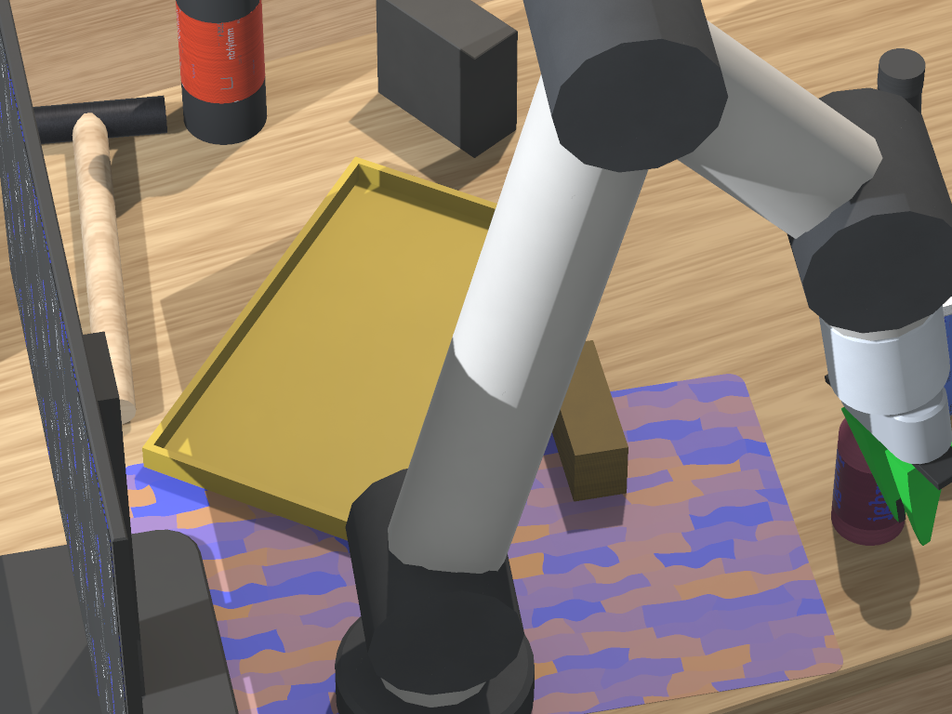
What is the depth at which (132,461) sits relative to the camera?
2.755 m

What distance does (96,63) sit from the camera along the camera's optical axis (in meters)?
4.154

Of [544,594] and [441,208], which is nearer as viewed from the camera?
[544,594]

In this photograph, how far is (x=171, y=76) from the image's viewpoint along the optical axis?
4141 mm

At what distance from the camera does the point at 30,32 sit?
13.738ft

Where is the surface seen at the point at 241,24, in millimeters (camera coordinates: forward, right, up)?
(2894, -163, 231)

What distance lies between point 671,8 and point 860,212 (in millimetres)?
181

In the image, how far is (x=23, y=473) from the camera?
274.7 cm

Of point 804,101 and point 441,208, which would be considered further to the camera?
point 441,208

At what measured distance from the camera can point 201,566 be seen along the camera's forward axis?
2676mm

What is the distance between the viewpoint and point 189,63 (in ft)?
9.598

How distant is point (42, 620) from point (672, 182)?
23.11 inches

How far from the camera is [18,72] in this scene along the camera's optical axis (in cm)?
236.3

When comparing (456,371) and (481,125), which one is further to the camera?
(481,125)

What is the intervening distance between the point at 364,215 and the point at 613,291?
0.612ft

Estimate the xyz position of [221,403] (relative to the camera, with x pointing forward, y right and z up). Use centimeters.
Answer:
(278.7, -17.0, -3.1)

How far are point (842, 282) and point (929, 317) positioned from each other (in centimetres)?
9.1
